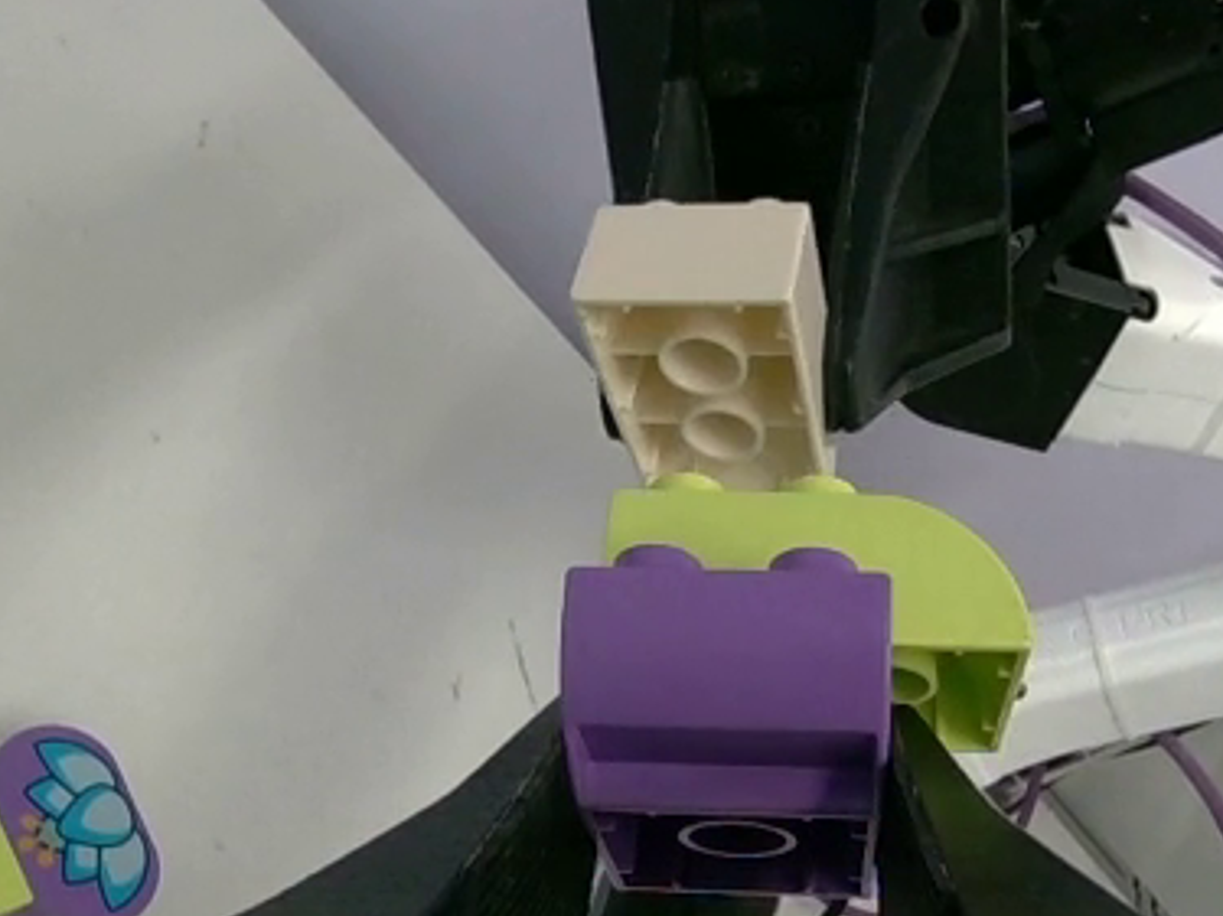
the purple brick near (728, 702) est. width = 3.1 cm
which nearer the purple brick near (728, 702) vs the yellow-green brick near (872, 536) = the purple brick
